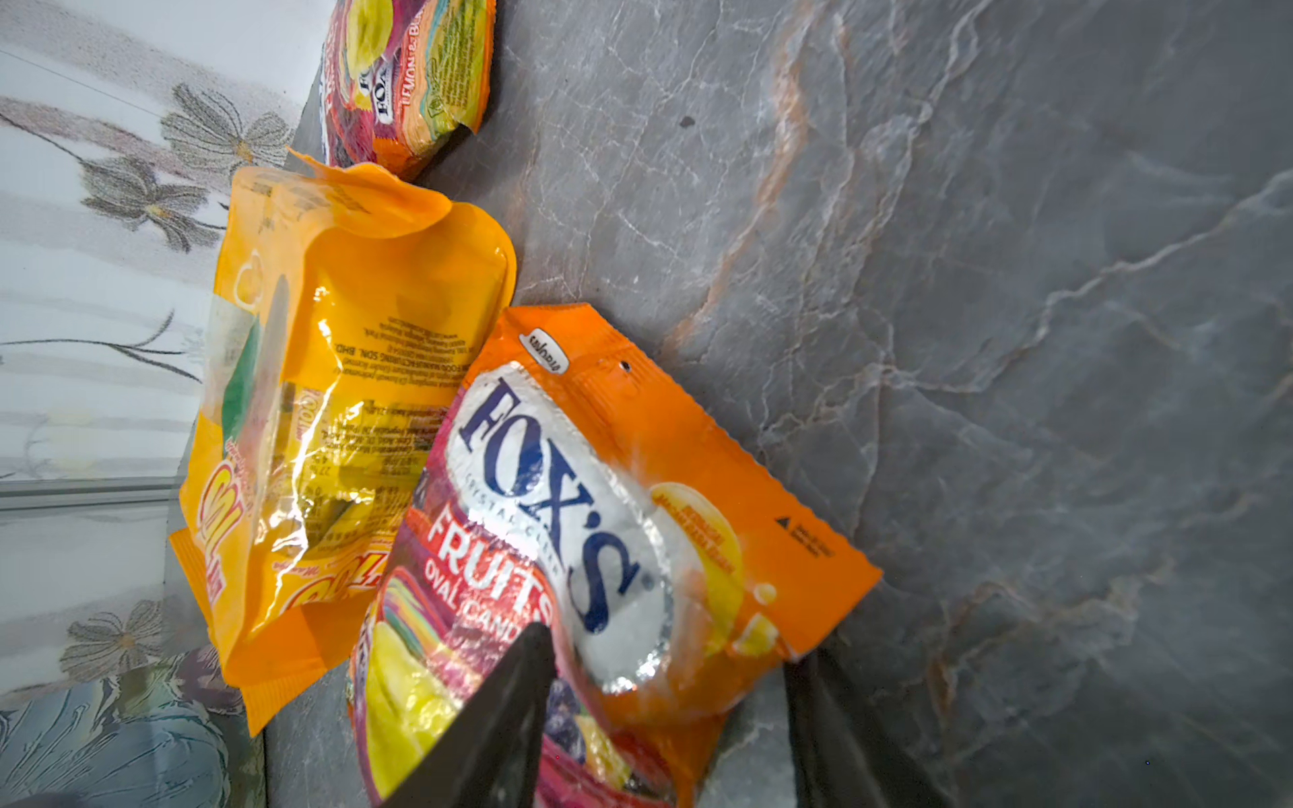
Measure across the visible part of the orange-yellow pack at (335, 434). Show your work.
Real span ≈ 16.8 cm
Endpoints: (284, 703), (385, 171)
Span in pixels = √((385 − 284)² + (703 − 171)²) = 542 px
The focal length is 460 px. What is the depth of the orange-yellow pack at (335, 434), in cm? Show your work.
Depth = focal length × real span / span in pixels = 460 × 16.8 / 542 = 14.3 cm
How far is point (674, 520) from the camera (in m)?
0.091
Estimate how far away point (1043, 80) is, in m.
0.080
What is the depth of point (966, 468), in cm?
8.2
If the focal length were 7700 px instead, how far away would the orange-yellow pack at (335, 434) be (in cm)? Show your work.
Depth = focal length × real span / span in pixels = 7700 × 16.8 / 542 = 238.7 cm
